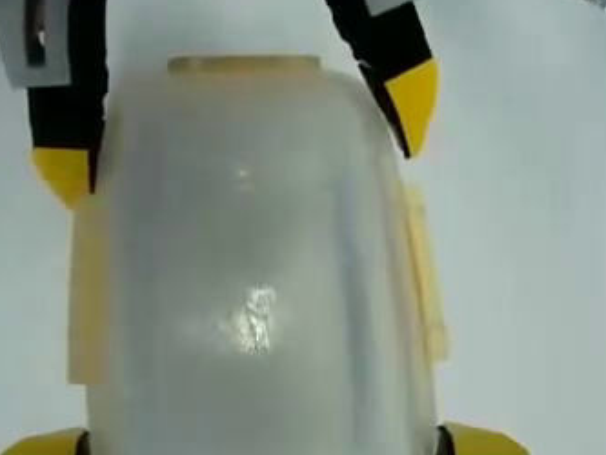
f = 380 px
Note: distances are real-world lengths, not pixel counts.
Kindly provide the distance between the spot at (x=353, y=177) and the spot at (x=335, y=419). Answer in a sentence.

distance from the spot at (x=353, y=177) to the spot at (x=335, y=419) is roughly 10.0 cm

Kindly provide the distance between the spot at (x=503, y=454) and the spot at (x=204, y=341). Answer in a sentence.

distance from the spot at (x=503, y=454) to the spot at (x=204, y=341) is roughly 10.7 cm

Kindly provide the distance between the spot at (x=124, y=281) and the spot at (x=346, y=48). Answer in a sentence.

distance from the spot at (x=124, y=281) to the spot at (x=346, y=48) is roughly 21.6 cm

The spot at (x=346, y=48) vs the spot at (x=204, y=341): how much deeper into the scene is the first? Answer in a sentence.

The front-to-back separation from the spot at (x=204, y=341) back to the spot at (x=346, y=48) is 12.1 cm.

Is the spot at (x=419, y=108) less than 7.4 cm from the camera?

No.

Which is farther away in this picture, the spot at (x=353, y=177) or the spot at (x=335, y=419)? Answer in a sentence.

Ranking the spot at (x=353, y=177) and the spot at (x=335, y=419) by depth, the farther comes out as the spot at (x=353, y=177).

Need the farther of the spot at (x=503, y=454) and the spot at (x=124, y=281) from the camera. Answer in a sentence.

Of the spot at (x=503, y=454) and the spot at (x=124, y=281), the one sitting further away is the spot at (x=124, y=281).

